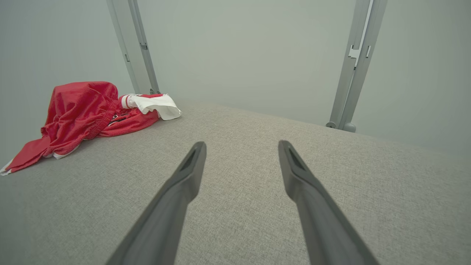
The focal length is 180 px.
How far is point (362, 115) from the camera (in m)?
0.57
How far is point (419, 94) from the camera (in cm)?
45.9
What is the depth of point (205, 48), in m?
0.73
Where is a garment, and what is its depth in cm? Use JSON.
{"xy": [87, 113], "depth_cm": 36.0}
